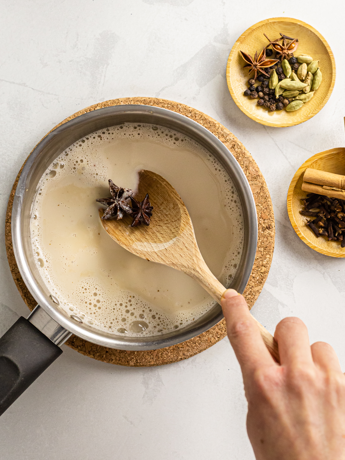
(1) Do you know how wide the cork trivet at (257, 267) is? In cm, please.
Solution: ~19.0 centimetres.
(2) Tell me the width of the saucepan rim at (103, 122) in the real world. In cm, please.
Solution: ~16.1 centimetres.
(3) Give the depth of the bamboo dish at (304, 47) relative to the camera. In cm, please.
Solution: ~32.0 centimetres.
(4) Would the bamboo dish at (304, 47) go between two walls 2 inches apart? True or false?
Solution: False.
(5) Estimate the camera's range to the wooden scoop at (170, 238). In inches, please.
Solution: ~11.0 inches.
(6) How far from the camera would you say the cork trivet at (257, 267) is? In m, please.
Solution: ~0.296 metres.
